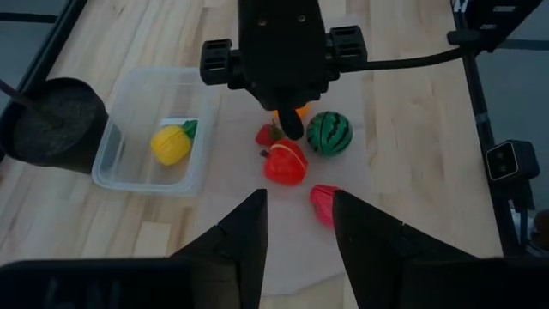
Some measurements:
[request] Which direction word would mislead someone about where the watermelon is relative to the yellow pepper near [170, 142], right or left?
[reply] left
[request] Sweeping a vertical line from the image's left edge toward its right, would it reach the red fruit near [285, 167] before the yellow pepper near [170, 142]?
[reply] no
